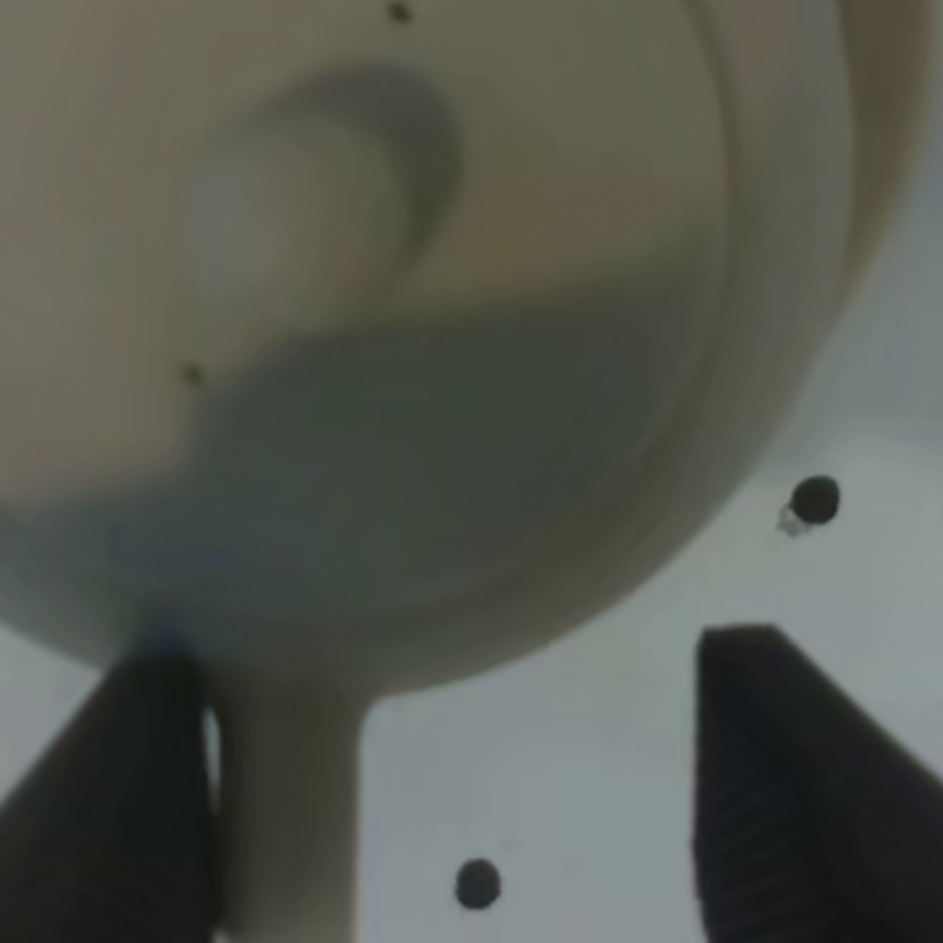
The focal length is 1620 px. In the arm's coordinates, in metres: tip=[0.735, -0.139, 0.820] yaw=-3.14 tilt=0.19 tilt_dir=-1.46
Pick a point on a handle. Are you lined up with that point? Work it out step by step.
Handle: at (294, 816)
Where the gripper would land: (399, 459)
Gap right in the image: about -0.009 m
Gap up in the image: about -0.006 m
Image right, in the arm's axes = (cos(yaw), sin(yaw)) = (cos(-3.14), sin(-3.14)) = (-1.000, -0.002)
Image up, in the arm's axes = (-sin(yaw), cos(yaw)) = (0.002, -1.000)
Move = gap right * image right + gap up * image up = -0.009 * (-1.000, -0.002) + (-0.006) * (0.002, -1.000) = (0.009, 0.006) m
Target = tip + move = (0.735, -0.139) + (0.009, 0.006) = (0.744, -0.133) m
Length of the move = sqrt(0.009^2 + 0.006^2) = 0.011 m
Lined up (within 0.02 m)? 0.011 < 0.02, so yes
